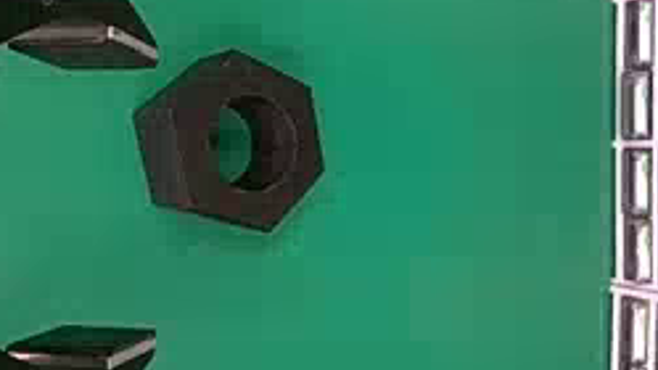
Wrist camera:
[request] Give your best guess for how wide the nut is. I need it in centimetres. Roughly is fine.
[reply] 10 cm
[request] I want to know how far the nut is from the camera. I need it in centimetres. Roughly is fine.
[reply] 32 cm
